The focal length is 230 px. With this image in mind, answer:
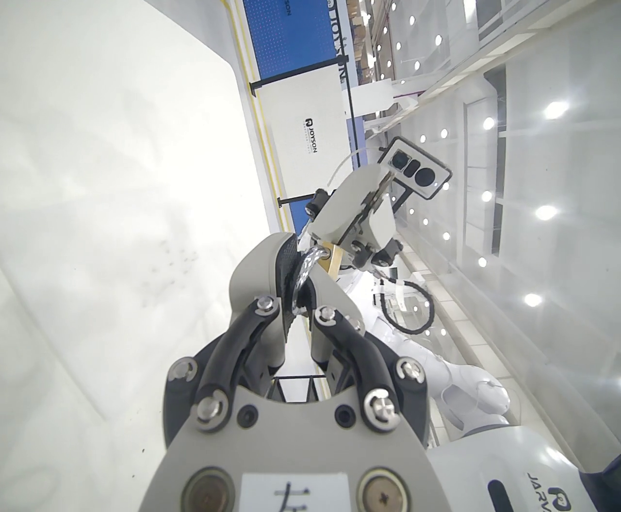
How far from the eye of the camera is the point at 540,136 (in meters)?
5.373

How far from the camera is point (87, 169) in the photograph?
0.696ft

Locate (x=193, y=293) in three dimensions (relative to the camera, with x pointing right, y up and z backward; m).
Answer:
(-0.167, -0.057, -0.354)

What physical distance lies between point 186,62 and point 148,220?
31.7 centimetres

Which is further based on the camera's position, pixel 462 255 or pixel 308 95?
pixel 462 255

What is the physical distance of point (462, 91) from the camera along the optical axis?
7.129 m

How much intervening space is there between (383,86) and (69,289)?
986.5 centimetres

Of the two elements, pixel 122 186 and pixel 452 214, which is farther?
pixel 452 214

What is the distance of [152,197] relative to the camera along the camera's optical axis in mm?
291

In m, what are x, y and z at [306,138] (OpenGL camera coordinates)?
(0.054, 1.525, -2.962)

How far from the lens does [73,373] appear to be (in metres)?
0.183

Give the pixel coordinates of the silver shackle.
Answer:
(305, 272)

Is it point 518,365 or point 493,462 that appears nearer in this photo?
point 493,462

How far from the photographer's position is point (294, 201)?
3.362m

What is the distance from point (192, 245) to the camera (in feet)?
1.191

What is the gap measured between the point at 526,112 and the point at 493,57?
179.4 cm

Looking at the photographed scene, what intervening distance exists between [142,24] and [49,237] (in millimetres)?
327

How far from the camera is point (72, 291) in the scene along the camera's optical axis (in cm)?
19.0
